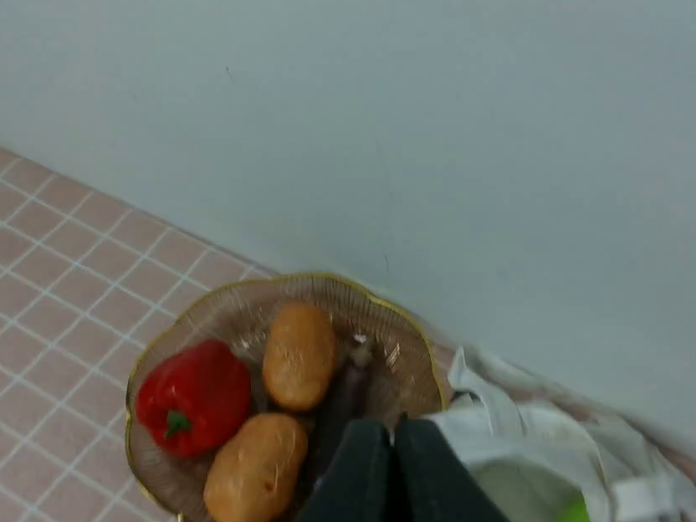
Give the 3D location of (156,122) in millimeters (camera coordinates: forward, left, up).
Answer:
(633, 157, 114)

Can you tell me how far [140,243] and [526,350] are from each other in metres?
0.394

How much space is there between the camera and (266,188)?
62.2 centimetres

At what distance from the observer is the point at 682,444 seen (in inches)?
23.20

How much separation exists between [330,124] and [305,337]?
178mm

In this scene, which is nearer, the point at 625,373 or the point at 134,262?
the point at 625,373

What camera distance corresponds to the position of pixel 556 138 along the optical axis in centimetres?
42.0

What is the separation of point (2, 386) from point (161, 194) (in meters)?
0.220

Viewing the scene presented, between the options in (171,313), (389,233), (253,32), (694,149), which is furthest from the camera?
(171,313)

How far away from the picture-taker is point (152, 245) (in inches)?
29.99

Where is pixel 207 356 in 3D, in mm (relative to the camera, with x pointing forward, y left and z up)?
(587, 109, -74)

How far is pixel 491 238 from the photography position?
521 millimetres

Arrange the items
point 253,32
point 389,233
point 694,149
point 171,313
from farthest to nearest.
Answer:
point 171,313 → point 389,233 → point 253,32 → point 694,149

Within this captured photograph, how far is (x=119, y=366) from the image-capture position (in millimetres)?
674

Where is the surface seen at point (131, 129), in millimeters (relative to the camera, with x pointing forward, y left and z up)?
(663, 186, 113)

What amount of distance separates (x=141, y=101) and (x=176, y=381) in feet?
0.745

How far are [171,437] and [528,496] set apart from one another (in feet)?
0.882

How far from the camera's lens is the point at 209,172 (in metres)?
0.649

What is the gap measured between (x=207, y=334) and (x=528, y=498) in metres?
0.294

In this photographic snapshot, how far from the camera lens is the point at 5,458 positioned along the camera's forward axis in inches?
24.65

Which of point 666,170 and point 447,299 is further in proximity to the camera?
point 447,299

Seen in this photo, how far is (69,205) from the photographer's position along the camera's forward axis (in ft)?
2.635
